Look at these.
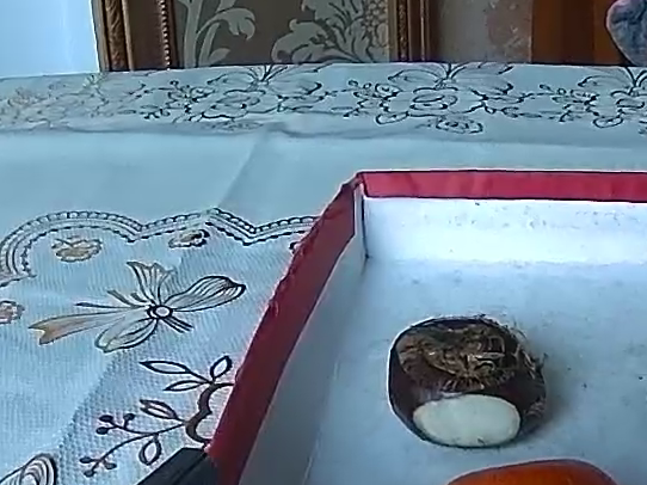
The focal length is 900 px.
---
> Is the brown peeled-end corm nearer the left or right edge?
Right.
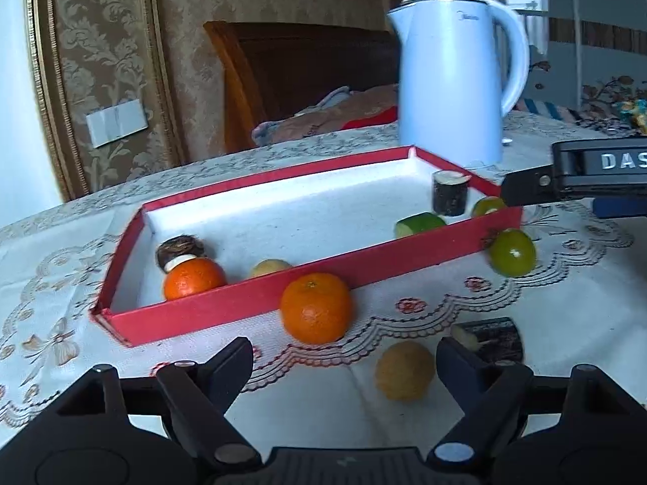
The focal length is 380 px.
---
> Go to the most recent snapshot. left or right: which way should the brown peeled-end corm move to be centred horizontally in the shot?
Right.
